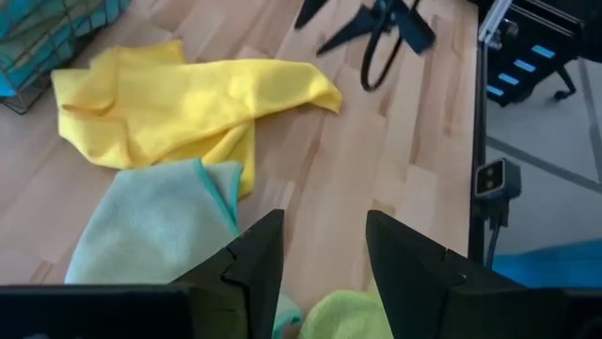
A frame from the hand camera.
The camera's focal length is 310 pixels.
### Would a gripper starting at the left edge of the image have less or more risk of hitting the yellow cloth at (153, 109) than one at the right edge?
more

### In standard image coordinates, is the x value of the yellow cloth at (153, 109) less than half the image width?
yes

